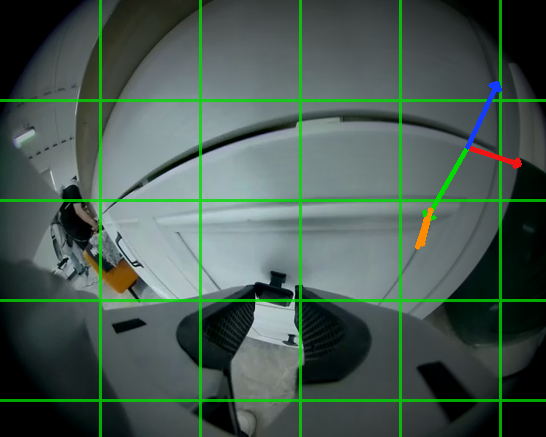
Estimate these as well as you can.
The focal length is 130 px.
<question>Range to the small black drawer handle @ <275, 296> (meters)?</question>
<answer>0.102 m</answer>
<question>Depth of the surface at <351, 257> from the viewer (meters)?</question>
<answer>0.076 m</answer>
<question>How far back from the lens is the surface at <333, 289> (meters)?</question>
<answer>0.105 m</answer>
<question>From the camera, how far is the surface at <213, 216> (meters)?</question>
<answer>0.083 m</answer>
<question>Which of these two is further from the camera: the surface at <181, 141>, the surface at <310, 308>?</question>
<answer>The surface at <310, 308></answer>
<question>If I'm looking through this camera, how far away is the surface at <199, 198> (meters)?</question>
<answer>0.081 m</answer>
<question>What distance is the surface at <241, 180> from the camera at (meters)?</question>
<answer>0.065 m</answer>
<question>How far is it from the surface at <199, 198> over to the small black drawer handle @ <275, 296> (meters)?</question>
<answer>0.099 m</answer>
